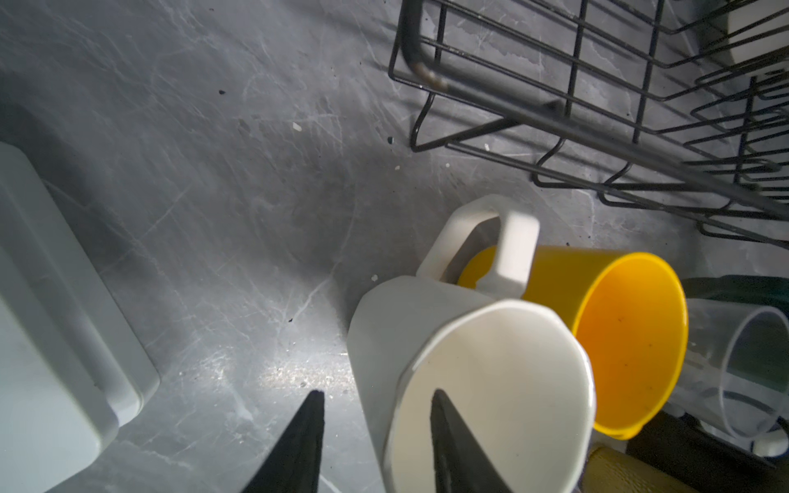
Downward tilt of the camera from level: 70 deg
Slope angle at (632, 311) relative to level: 82 deg
